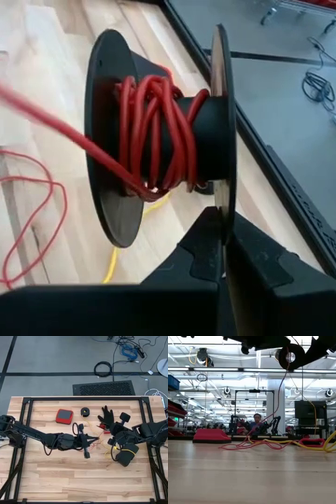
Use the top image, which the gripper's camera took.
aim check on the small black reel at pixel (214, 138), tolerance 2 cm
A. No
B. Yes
A.

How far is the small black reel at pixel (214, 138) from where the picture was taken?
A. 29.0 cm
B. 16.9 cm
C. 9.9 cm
C.

